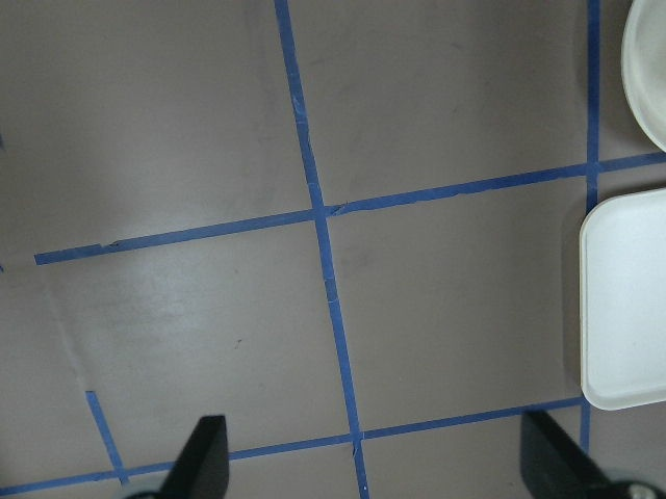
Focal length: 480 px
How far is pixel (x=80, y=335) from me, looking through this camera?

44.2 cm

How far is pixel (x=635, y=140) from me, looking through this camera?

40.7 cm

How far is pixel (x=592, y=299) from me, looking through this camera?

45.3 cm

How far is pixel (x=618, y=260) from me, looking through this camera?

44.0 cm

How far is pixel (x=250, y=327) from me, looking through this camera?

44.8 cm

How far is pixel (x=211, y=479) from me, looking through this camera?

12.9 cm

